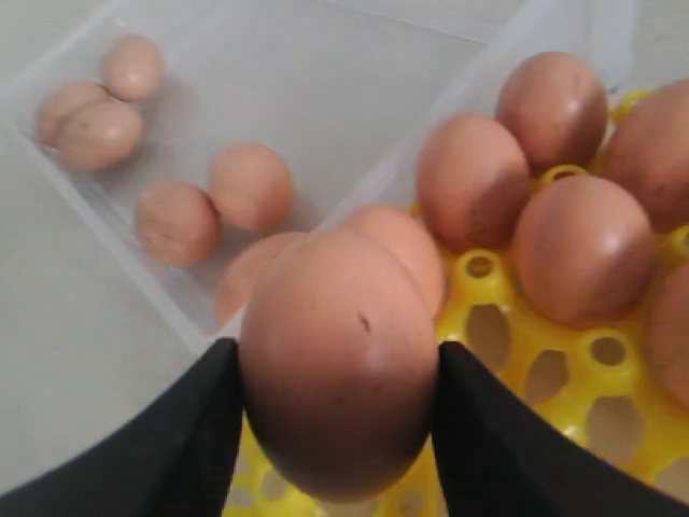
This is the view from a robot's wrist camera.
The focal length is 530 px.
Q1. What depth does the camera see the point at <184, 176> at? A rough figure will do. Use a full sentence.
A1. Judging by eye, the point at <184, 176> is 355 mm from the camera.

Q2. Which one is closer up, the point at <637, 66> or the point at <518, 443>? Use a full sentence.
A2. Of the point at <637, 66> and the point at <518, 443>, the shallower in depth is the point at <518, 443>.

Q3. By how much does the camera's distance to the point at <682, 72> exceed its distance to the point at <191, 492>? A rough figure will do. Use a full sentence.
A3. The depth of the point at <682, 72> exceeds that of the point at <191, 492> by 187 mm.

Q4. Next, the distance between the point at <191, 492> and the point at <56, 415>. A rough figure will do. Use a full sentence.
A4. The point at <56, 415> lies at a distance from the point at <191, 492> of about 232 mm.

Q5. Tell me whether the point at <280, 103> is closer to the camera than the point at <56, 415>. Answer yes or no.
A5. no

